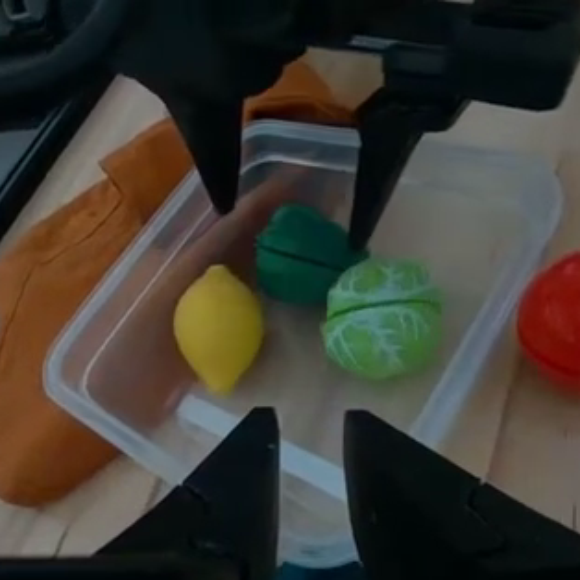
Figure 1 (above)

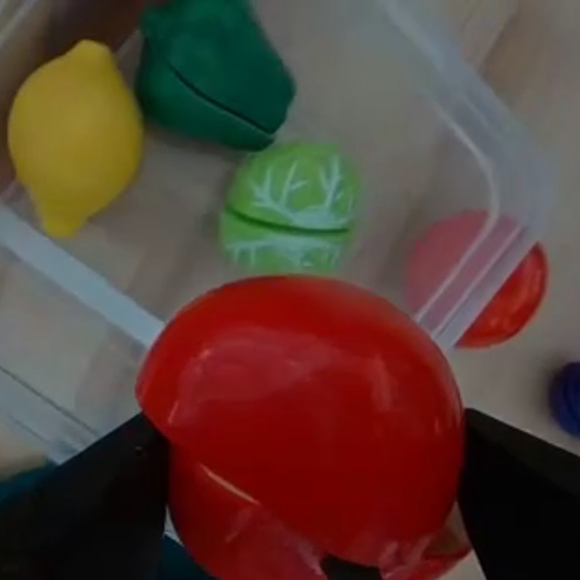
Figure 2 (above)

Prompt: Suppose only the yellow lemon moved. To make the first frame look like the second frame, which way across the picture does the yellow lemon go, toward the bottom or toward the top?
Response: toward the top

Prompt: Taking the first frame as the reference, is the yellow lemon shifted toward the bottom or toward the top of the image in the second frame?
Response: toward the top

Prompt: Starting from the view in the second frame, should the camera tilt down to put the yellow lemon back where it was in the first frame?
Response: no

